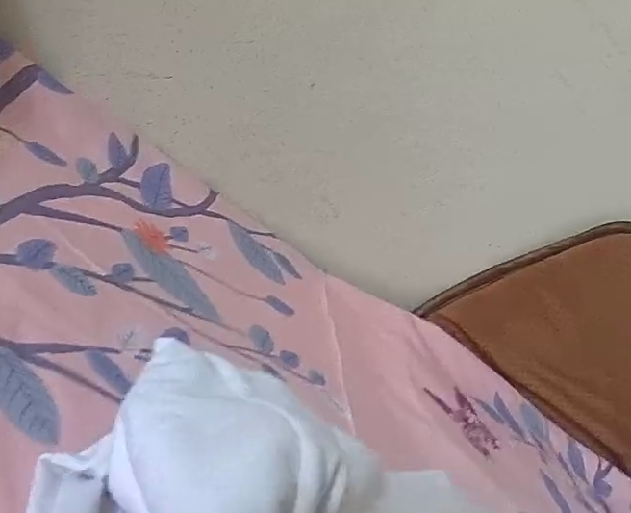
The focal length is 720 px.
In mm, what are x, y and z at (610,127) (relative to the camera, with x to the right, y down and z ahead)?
(235, -111, 540)

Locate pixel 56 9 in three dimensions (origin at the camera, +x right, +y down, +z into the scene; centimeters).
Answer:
(-16.2, -16.8, 43.0)

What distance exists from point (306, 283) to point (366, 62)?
0.543ft

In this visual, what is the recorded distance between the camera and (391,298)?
1.988ft

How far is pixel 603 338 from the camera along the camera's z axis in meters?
0.645

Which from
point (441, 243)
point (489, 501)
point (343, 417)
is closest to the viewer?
point (343, 417)

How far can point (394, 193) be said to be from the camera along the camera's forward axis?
55.1 cm

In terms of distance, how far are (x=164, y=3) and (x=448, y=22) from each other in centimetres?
18.9

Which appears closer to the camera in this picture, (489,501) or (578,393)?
(489,501)

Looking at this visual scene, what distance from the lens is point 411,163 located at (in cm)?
53.7

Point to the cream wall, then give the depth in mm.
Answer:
[331, 84], 494 mm

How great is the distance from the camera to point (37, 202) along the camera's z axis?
0.354 metres

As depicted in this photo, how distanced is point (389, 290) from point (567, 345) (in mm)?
185

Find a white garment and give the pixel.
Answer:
(236, 457)

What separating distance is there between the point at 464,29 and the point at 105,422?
0.362 metres

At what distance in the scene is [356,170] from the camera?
1.755 feet

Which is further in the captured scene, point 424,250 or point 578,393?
point 578,393

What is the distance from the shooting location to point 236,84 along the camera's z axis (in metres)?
0.482

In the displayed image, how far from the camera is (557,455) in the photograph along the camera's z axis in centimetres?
64.6
